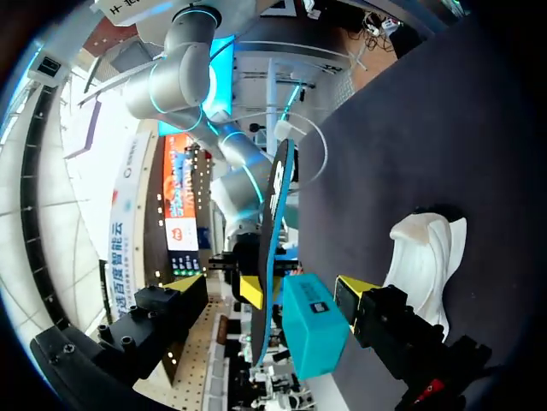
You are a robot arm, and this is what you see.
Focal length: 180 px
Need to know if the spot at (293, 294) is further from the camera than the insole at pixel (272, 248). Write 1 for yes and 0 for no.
1
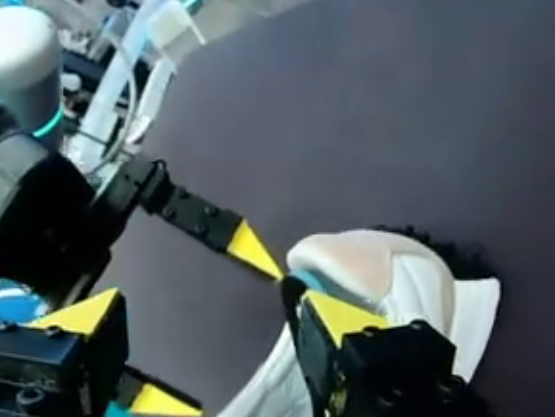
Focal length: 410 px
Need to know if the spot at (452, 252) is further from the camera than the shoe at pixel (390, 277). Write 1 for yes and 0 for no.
1
